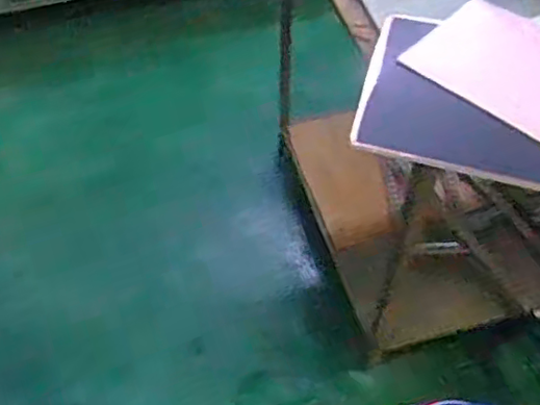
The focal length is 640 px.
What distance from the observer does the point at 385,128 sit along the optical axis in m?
1.10

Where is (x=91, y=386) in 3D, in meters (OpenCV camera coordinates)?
(-0.561, 0.571, 2.025)

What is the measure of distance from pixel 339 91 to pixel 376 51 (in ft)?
1.91

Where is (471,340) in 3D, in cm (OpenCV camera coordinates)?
(38.4, 26.2, 132.1)

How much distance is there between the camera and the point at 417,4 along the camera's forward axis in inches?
44.06

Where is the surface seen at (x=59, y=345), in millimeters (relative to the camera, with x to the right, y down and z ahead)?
(-680, 458, 2071)

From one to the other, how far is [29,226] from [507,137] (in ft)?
5.29

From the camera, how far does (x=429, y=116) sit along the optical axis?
1.04m

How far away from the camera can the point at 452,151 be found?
3.411 feet

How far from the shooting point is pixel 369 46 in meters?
1.05

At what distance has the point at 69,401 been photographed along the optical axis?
196.6 centimetres

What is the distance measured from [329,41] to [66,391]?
51.90 inches

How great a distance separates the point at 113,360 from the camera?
6.533ft

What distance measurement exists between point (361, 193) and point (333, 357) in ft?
1.48

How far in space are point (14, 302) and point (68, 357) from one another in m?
0.27

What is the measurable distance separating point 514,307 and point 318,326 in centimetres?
50.7

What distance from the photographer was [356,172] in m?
1.65

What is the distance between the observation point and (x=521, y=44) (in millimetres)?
1152
